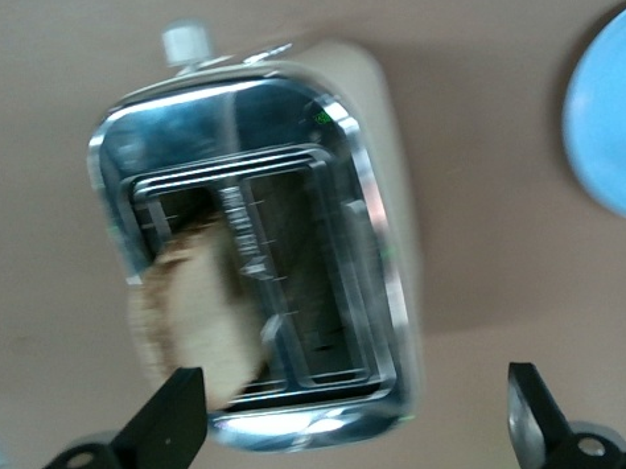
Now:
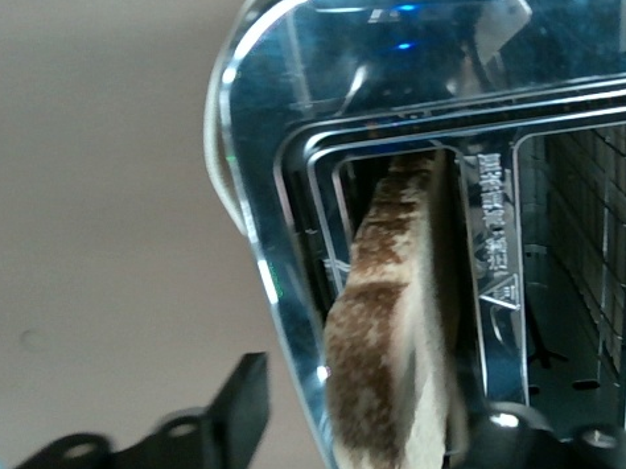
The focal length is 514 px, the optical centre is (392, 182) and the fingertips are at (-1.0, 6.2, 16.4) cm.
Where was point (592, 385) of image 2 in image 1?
[341, 327]
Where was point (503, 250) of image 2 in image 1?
[253, 242]
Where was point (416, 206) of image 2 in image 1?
[217, 221]
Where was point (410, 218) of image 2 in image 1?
[206, 226]
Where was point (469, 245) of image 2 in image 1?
[233, 239]
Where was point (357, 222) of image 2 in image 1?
[175, 230]
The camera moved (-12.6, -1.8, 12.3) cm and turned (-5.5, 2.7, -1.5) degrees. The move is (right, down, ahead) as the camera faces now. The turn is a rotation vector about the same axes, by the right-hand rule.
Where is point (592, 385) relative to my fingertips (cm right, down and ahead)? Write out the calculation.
Same point in image 1: (341, 327)
Lens distortion: small
Without the rotation = (341, 327) rotated by (5.5, -2.7, 1.5) degrees = (315, 274)
Disparity in x = 315 - 592 = -277 px
Pixels from centre = 315 - 392 = -77 px
Depth = (focal length * move right - pixels from centre * move ahead) / disparity = (514 * (-12.6) - (-77) * 12.3) / (-277) = (-6476.4 - (-947.1)) / (-277) = -5529.3 / (-277) = 20.0 cm
Right of the camera: about 7.9 cm
Down from the camera: about 8.0 cm
Offset = (right, down, depth) - fingertips = (7.9, 8.0, 20.0) - (-1.0, 6.2, 16.4) = (8.9, 1.8, 3.6) cm
If I closed now, would that point be between the fingertips? no
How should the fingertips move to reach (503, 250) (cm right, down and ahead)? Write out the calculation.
Same point in image 1: (253, 242)
Lens distortion: small
Without the rotation = (253, 242) rotated by (5.5, -2.7, 1.5) degrees = (227, 189)
Disparity in x = 227 - 503 = -276 px
Pixels from centre = 227 - 392 = -165 px
Depth = (focal length * move right - pixels from centre * move ahead) / disparity = (514 * (-12.6) - (-165) * 12.3) / (-276) = (-6476.4 - (-2029.5)) / (-276) = -4446.9 / (-276) = 16.1 cm
Right of the camera = (x - centre x) * depth / focal length = (503 - 392) * 16.1 / 514 = 3.5 cm
Down from the camera = (y - centre y) * depth / focal length = (250 - 182) * 16.1 / 514 = 2.1 cm
Offset = (right, down, depth) - fingertips = (3.5, 2.1, 16.1) - (-1.0, 6.2, 16.4) = (4.5, -4.1, -0.3) cm
If I closed now, would that point be between the fingertips? no
